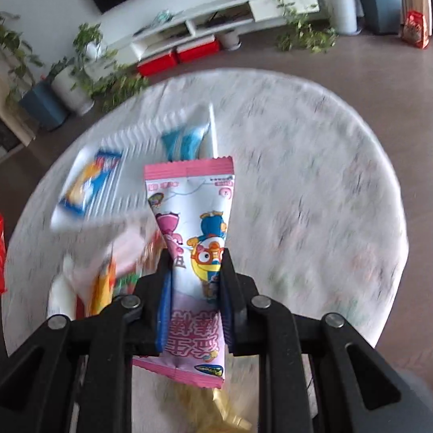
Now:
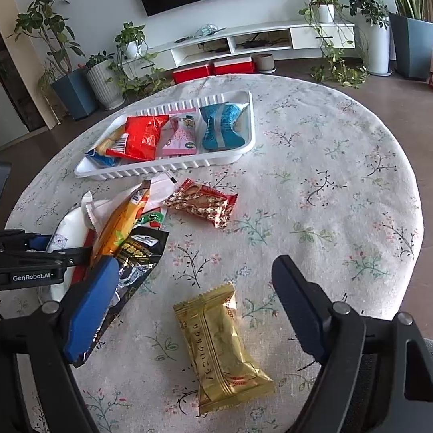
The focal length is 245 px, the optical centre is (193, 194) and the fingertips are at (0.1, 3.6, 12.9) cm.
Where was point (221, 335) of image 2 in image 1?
[205, 398]
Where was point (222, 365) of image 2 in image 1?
[209, 419]
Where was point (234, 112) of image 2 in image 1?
[194, 142]
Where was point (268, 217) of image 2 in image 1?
[240, 267]
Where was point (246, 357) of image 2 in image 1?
[229, 410]
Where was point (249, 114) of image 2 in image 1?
[210, 136]
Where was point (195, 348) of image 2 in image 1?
[186, 405]
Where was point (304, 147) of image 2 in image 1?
[274, 169]
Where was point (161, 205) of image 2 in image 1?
[135, 263]
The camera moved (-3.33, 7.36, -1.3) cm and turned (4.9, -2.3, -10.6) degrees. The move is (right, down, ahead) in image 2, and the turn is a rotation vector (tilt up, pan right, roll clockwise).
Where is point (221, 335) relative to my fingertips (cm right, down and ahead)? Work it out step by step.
Match in image 1: (205, 398)
Lens distortion: too large to triangulate
Depth ≈ 14.1 cm
Right of the camera ≈ 1.8 cm
Down from the camera ≈ 9.2 cm
From the fingertips = (right, down, depth) - fingertips = (1.8, 9.2, 14.1) - (0.1, 3.6, 12.9) = (1.7, 5.6, 1.2) cm
Between the fingers? no
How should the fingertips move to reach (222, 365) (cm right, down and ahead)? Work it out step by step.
Match in image 1: (209, 419)
Lens distortion: too large to triangulate
Depth ≈ 12.4 cm
Right of the camera ≈ 1.8 cm
Down from the camera ≈ 10.6 cm
From the fingertips = (right, down, depth) - fingertips = (1.8, 10.6, 12.4) - (0.1, 3.6, 12.9) = (1.7, 7.0, -0.5) cm
Between the fingers? no
